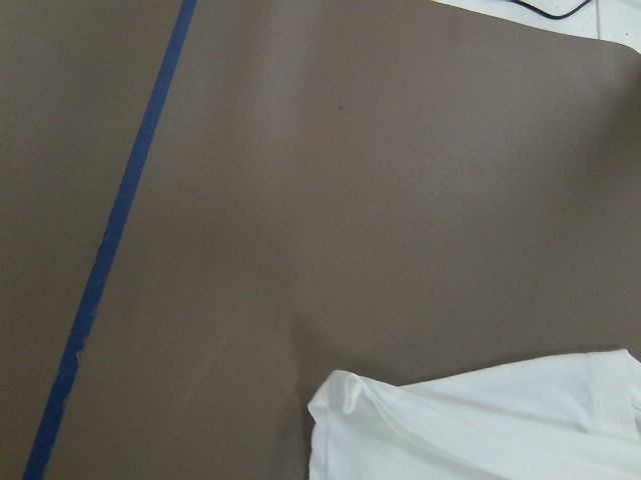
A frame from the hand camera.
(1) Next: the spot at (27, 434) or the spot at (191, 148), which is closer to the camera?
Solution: the spot at (27, 434)
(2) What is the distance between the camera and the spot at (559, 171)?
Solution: about 13.3 inches
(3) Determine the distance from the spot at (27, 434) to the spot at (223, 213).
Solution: about 6.2 inches
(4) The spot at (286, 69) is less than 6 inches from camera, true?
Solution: nope
